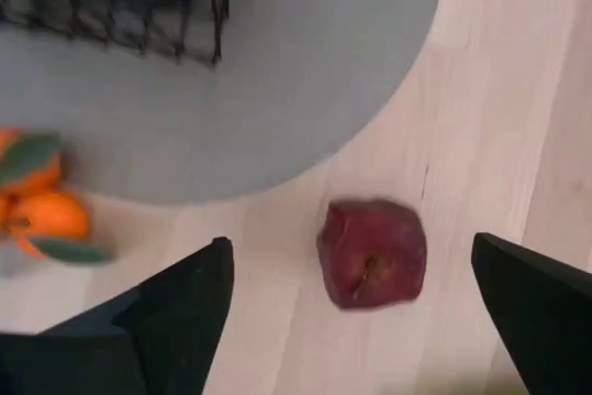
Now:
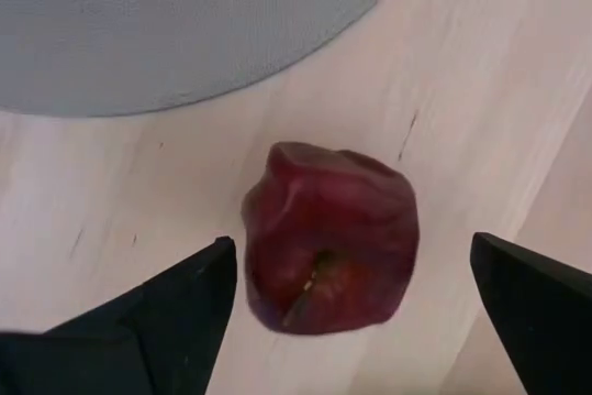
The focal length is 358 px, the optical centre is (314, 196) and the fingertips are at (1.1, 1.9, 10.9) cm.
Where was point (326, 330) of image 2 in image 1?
[378, 304]
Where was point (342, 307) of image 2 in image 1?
[385, 289]
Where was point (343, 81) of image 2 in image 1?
[373, 155]
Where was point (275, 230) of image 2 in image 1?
[341, 247]
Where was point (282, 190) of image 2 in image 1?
[341, 223]
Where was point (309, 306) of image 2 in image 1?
[366, 290]
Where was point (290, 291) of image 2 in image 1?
[354, 281]
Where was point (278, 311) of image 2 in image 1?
[349, 293]
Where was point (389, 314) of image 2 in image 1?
[416, 290]
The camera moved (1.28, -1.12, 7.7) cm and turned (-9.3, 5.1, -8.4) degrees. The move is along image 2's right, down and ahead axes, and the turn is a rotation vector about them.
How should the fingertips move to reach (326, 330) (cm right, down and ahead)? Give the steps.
Match in image 1: (378, 304)
Lens distortion: small
Corrected for the turn = (378, 304) rotated by (9.3, -5.1, 8.4) degrees = (332, 248)
Disparity in y = 248 - 330 = -82 px
Pixels from centre = 248 - 196 = 52 px
Depth = (focal length × move down - pixels from centre × move ahead) / disparity = (358 × (-1.12) - 52 × 7.7) / (-82) = (-400.96 - 400.4) / (-82) = -801.36 / (-82) = 9.8 cm
Right of the camera = (x - centre x) × depth / focal length = (326 - 314) × 9.8 / 358 = 0.3 cm
Down from the camera = (y - centre y) × depth / focal length = (330 - 196) × 9.8 / 358 = 3.7 cm
Offset = (right, down, depth) - fingertips = (0.3, 3.7, 9.8) - (1.1, 1.9, 10.9) = (-0.8, 1.8, -1.1) cm
Would the fingertips close on that exact spot? maybe
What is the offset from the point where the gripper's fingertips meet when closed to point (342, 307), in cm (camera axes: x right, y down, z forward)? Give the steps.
Match in image 1: (385, 289)
Lens distortion: small
Corrected for the turn = (385, 289) rotated by (9.3, -5.1, 8.4) degrees = (341, 235)
Disparity in y = 235 - 307 = -72 px
Pixels from centre = 235 - 196 = 39 px
Depth = (focal length × move down - pixels from centre × move ahead) / disparity = (358 × (-1.12) - 39 × 7.7) / (-72) = (-400.96 - 300.3) / (-72) = -701.26 / (-72) = 9.7 cm
Right of the camera = (x - centre x) × depth / focal length = (342 - 314) × 9.7 / 358 = 0.8 cm
Down from the camera = (y - centre y) × depth / focal length = (307 - 196) × 9.7 / 358 = 3.0 cm
Offset = (right, down, depth) - fingertips = (0.8, 3.0, 9.7) - (1.1, 1.9, 10.9) = (-0.3, 1.1, -1.2) cm
Would the fingertips close on that exact spot? yes
